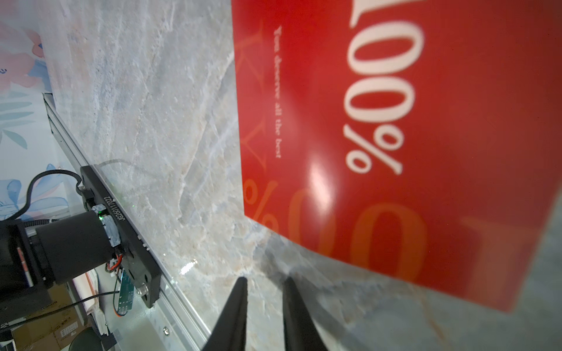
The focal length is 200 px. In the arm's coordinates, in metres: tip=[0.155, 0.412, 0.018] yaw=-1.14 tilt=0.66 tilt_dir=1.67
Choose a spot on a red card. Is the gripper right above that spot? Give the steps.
Red card: at (399, 107)
Spot straight below the gripper: (277, 279)
Gap right in the image ≈ 0.041 m
Gap up in the image ≈ 0.076 m
Image right, in the arm's axes = (cos(yaw), sin(yaw)) = (cos(-1.14), sin(-1.14)) = (0.418, -0.909)
Image up, in the arm's axes = (-sin(yaw), cos(yaw)) = (0.909, 0.418)
Move = gap right * image right + gap up * image up = 0.041 * (0.418, -0.909) + 0.076 * (0.909, 0.418) = (0.086, -0.006) m
New position = tip + move = (0.155, 0.412) + (0.086, -0.006) = (0.241, 0.406) m
Distance to move = sqrt(0.086^2 + (-0.006)^2) = 0.086 m
Lined up (within 0.02 m)? 0.086 >= 0.02, so no
